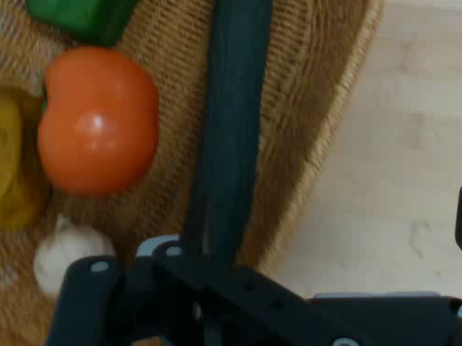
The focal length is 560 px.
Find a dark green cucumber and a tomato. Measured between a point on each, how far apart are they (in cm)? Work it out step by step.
Dark green cucumber: at (220, 205), depth ≈ 34.3 cm
Tomato: at (98, 124), depth ≈ 30.5 cm
Gap in the image plane ≈ 8.1 cm
Depth gap = 34.3 − 30.5 = 3.8 cm
Distance = √(gap in the image plane² + depth gap²) = √(8.1² + 3.8²) = 8.9 cm
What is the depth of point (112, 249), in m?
0.362
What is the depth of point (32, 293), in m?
0.372
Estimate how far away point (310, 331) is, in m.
0.099
